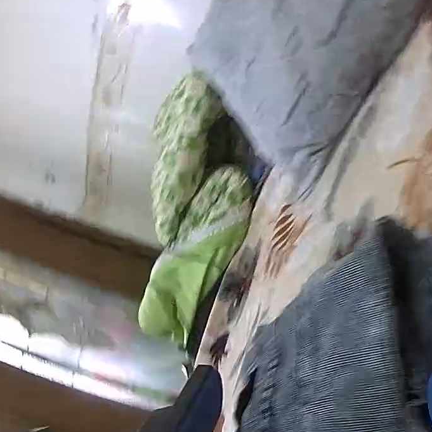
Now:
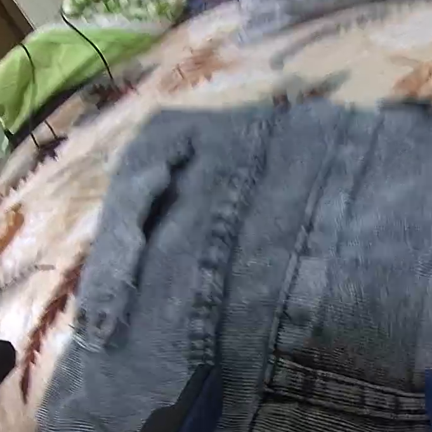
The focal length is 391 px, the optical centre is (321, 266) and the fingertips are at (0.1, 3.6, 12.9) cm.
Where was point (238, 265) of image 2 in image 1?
[278, 424]
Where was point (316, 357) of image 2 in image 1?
out of view
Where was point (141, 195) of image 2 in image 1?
[237, 397]
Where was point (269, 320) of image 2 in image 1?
out of view
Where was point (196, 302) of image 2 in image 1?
out of view
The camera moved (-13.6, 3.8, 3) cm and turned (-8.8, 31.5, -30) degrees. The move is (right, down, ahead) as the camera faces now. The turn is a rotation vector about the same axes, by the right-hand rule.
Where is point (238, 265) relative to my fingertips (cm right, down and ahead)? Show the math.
Match in image 1: (278, 424)
Lens distortion: large, but it has little effect on this depth
With the camera's turn undone = (278, 424) rotated by (8.8, -31.5, 30) degrees = (-49, 278)
Shift in x = -49 - 238 = -287 px
Pixels from centre = -49 - 321 = -370 px
Depth = (focal length * move right - pixels from centre * move ahead) / shift = (391 * (-13.6) - (-370) * 3) / (-287) = (-5317.6 - (-1110)) / (-287) = -4207.6 / (-287) = 14.7 cm
Right of the camera = (x - centre x) * depth / focal length = (238 - 321) * 14.7 / 391 = -3.1 cm
Down from the camera = (y - centre y) * depth / focal length = (265 - 266) * 14.7 / 391 = 0.0 cm
From the fingertips = (right, down, depth) - fingertips = (-3.1, 0.0, 14.7) - (0.1, 3.6, 12.9) = (-3.2, -3.6, 1.8) cm
Between the fingers? no
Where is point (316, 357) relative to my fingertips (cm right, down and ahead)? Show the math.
Match in image 1: out of view, so can't triangulate
Depth ~ 13.0 cm
Right of the camera = (x - centre x) * depth / focal length = (316 - 321) * 13.0 / 391 = -0.2 cm
Down from the camera = (y - centre y) * depth / focal length = (357 - 266) * 13.0 / 391 = 3.0 cm
From the fingertips = (right, down, depth) - fingertips = (-0.2, 3.0, 13.0) - (0.1, 3.6, 12.9) = (-0.3, -0.6, 0.1) cm
Between the fingers? yes
